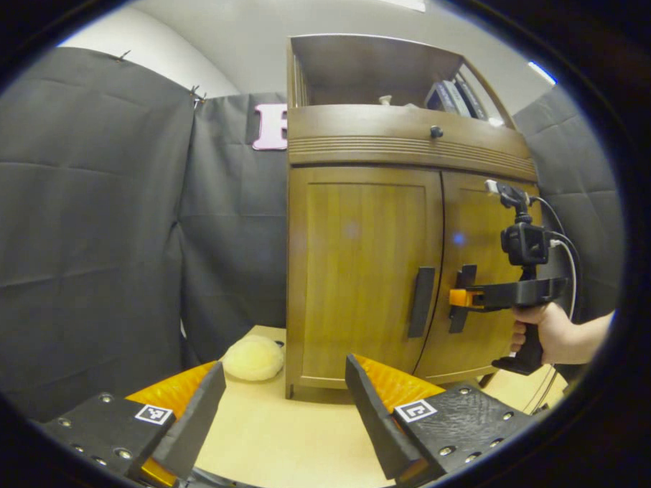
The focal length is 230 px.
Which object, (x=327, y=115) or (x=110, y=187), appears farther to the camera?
(x=110, y=187)

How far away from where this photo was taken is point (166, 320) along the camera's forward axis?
718mm

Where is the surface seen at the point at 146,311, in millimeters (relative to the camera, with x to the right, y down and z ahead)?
(-656, 293, 628)

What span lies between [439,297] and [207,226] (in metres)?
0.927

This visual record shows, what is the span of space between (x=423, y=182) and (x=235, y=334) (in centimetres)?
102.5

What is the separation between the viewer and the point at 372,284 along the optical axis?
1.313 ft

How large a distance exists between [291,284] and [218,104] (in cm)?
119.4

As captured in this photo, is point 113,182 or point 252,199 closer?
point 113,182

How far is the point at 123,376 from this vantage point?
444mm

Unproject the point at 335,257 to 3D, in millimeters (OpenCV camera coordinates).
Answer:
(18, 28, 400)

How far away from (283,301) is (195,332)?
476mm

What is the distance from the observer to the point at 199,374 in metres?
0.106

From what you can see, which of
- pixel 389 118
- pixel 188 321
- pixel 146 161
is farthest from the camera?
pixel 188 321

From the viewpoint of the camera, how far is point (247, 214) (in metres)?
0.962

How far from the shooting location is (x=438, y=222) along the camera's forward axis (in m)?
0.379

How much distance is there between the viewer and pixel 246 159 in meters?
0.966

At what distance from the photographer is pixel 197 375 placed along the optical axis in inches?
4.09

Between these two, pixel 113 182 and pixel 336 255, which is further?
pixel 113 182

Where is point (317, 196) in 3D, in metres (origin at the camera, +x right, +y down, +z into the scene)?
(-0.012, -0.094, 0.391)

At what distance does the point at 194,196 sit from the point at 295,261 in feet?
2.561

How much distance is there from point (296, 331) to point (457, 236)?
1.210 ft

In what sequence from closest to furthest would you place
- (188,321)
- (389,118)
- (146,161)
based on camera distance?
(389,118)
(146,161)
(188,321)

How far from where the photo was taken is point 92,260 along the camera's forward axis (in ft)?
1.451
